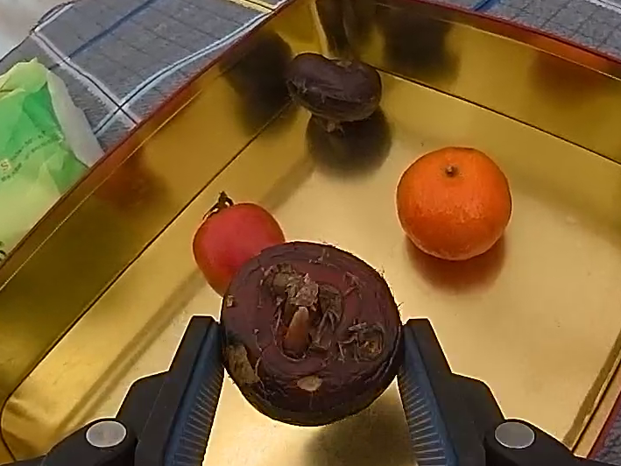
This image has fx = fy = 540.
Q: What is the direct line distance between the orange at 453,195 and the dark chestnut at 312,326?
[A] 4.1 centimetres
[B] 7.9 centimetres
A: B
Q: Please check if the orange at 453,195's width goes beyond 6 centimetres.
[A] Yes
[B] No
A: B
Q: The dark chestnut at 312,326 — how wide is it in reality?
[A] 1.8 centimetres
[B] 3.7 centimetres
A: B
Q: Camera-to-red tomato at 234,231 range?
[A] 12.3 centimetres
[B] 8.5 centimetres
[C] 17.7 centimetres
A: C
